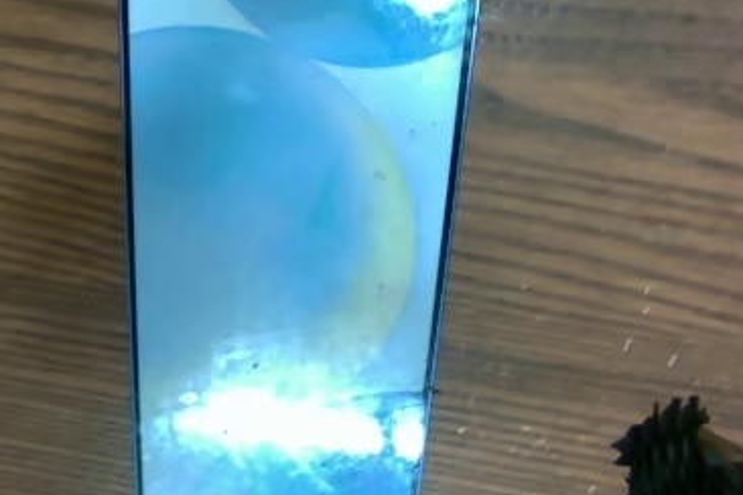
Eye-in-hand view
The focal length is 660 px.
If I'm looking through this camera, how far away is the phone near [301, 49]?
14.2 cm
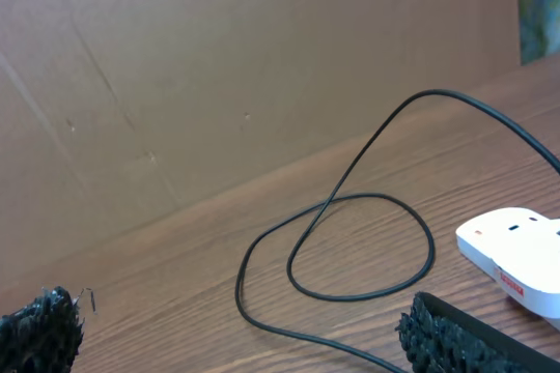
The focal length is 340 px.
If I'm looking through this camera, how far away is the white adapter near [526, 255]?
22.1 cm
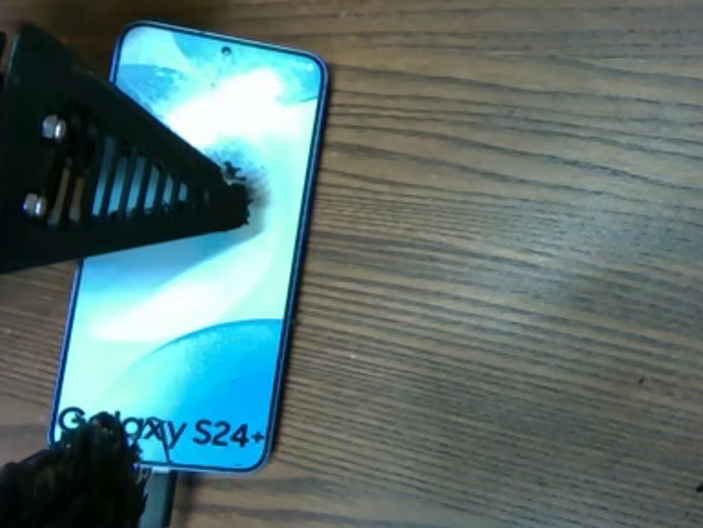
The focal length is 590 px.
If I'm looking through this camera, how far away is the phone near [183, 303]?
21.8 cm
